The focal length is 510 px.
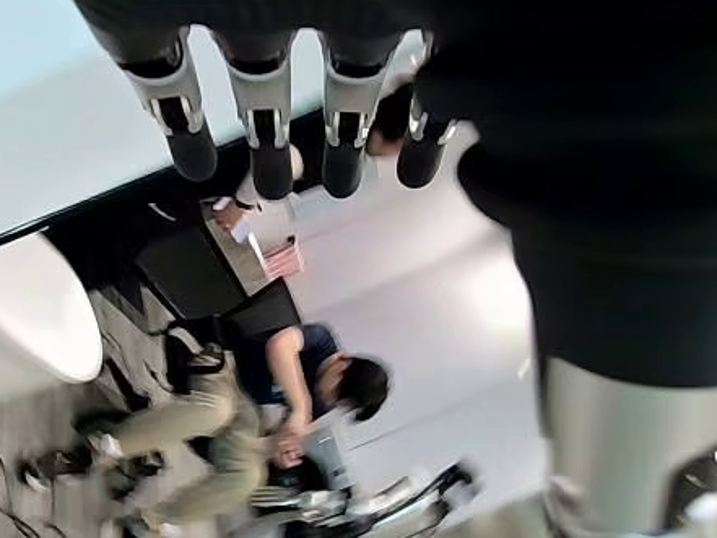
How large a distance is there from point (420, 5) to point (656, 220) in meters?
0.04

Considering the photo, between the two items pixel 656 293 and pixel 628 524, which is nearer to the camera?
pixel 656 293

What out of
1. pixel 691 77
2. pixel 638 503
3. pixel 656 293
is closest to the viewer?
pixel 691 77

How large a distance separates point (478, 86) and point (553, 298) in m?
0.04

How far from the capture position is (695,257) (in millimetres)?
73

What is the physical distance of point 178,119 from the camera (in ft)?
0.51

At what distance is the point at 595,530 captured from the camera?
0.12 m

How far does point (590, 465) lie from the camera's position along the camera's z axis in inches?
4.34

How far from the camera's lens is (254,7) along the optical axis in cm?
8.2

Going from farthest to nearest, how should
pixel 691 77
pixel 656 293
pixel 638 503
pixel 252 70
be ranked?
pixel 252 70, pixel 638 503, pixel 656 293, pixel 691 77

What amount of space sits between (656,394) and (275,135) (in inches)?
5.39

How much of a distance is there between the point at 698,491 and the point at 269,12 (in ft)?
0.41

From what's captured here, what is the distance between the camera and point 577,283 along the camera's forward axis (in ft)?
0.28

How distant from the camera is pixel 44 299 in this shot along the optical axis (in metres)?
1.13

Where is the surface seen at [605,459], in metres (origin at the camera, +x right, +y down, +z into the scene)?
(0.052, 0.040, 0.107)

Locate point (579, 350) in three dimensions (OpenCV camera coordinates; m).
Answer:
(0.041, 0.015, 0.095)

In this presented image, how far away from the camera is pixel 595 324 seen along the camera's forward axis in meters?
0.09

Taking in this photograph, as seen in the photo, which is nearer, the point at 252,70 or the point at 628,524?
the point at 628,524

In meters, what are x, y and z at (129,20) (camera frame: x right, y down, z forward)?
(-0.040, -0.043, 0.090)

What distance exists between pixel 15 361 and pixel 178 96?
3.801 ft

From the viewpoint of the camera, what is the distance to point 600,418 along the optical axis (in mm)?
101

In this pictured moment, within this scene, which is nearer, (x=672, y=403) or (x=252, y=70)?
(x=672, y=403)

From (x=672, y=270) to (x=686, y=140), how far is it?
20mm
